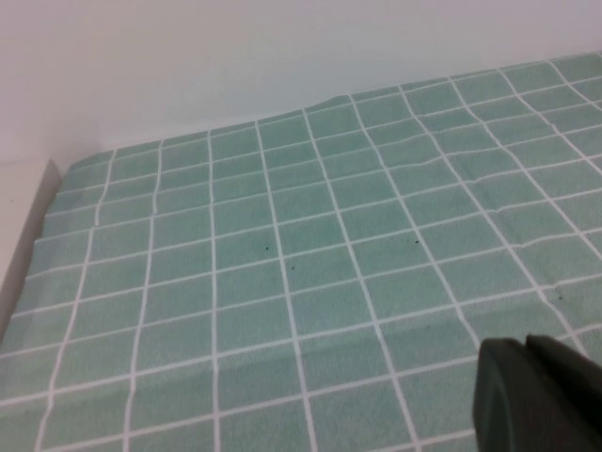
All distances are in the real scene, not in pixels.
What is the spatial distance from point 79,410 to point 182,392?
54mm

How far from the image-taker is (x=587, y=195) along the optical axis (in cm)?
37.7

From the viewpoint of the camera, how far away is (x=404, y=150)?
1.491 feet

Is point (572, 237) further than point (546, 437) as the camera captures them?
Yes

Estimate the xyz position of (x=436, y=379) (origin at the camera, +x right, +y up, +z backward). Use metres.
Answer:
(0.066, -0.073, -0.283)

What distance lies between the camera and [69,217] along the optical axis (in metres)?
0.450

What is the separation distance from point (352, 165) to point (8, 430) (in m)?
0.288

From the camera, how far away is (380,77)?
0.531 metres

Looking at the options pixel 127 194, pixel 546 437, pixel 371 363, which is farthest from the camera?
pixel 127 194

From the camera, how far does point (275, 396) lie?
0.288 m

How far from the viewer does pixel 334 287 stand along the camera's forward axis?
344 mm

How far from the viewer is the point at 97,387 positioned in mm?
310

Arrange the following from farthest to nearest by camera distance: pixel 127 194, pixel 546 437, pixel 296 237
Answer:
pixel 127 194, pixel 296 237, pixel 546 437

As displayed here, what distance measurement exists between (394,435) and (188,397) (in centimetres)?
10.6

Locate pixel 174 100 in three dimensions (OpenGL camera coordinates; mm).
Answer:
(-114, 117, -513)

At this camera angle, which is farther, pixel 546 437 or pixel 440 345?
pixel 440 345

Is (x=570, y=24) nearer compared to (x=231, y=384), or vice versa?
(x=231, y=384)

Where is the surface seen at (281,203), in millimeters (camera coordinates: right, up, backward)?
(-15, 20, -421)

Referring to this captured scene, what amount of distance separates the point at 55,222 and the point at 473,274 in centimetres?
31.3

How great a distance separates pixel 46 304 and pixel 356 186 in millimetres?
226

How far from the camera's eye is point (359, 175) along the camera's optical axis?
43.6 centimetres

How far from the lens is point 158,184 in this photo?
1.538ft

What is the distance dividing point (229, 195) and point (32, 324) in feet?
0.534
